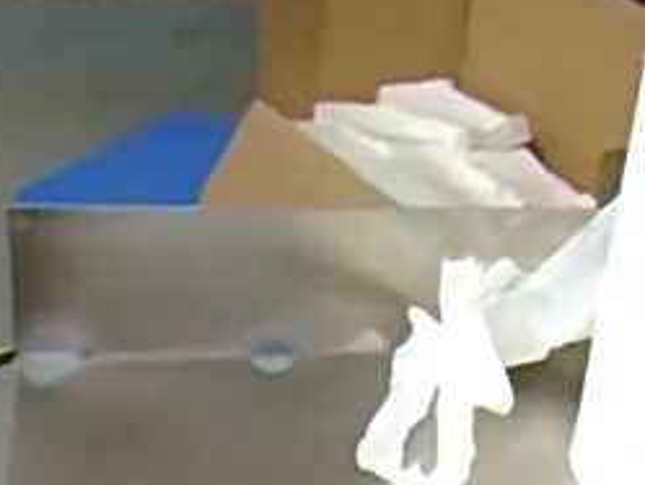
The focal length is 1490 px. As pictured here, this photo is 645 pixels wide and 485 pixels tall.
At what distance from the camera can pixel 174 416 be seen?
86.3 centimetres

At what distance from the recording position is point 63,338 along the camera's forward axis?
87.8 centimetres

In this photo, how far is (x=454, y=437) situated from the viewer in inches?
31.62

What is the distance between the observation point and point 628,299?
2.506 ft

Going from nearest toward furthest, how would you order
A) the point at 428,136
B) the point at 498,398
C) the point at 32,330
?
1. the point at 498,398
2. the point at 32,330
3. the point at 428,136

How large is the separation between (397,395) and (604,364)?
11.3 centimetres

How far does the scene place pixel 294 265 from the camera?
2.976ft

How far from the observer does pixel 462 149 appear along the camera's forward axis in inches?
94.07

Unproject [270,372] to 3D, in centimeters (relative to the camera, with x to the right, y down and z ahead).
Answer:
(-3.0, 7.6, 87.7)

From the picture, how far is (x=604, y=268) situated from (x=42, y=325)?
1.104ft

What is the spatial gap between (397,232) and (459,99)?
1.743m

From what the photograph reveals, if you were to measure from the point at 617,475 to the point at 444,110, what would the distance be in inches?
74.57

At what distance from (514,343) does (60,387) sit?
0.854 feet

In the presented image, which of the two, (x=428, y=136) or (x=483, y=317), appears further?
(x=428, y=136)

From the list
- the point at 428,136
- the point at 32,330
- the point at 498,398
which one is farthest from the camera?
the point at 428,136

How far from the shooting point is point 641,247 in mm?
744

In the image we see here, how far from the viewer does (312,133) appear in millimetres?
2493

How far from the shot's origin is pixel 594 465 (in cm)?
78.0

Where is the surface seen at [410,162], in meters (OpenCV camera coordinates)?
(0.141, -0.128, 2.382)

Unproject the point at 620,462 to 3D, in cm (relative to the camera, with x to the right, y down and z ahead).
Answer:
(15.2, 11.3, 75.6)

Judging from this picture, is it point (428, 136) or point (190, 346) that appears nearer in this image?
point (190, 346)

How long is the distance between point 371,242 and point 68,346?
19.0 cm
